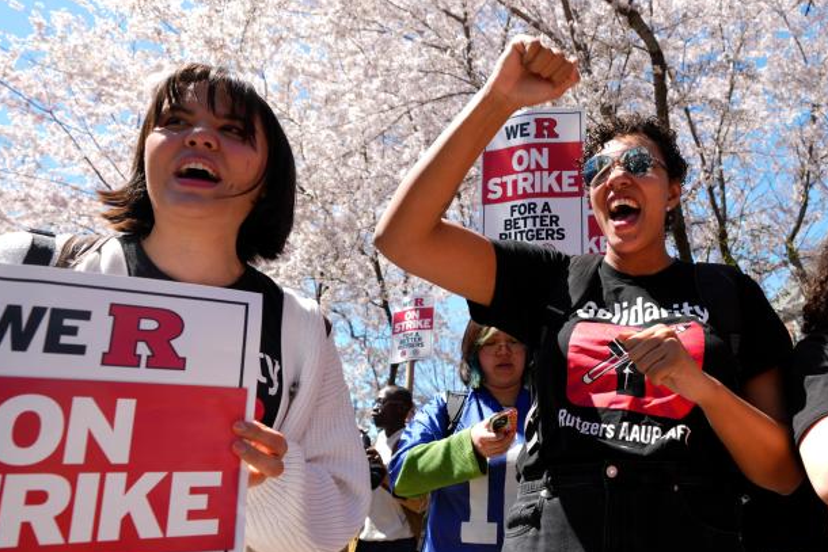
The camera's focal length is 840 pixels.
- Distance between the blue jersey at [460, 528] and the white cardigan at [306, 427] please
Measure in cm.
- They're about 93 centimetres apart.
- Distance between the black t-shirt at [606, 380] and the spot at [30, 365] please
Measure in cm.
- They're about 74 centimetres apart.
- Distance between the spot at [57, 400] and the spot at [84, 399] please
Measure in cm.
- They're about 3 centimetres apart.
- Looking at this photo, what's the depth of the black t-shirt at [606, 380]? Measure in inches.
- It's roughly 48 inches from the lens.
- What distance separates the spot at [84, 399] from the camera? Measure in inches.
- I'd say 39 inches.
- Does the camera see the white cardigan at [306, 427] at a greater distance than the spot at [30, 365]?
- Yes.
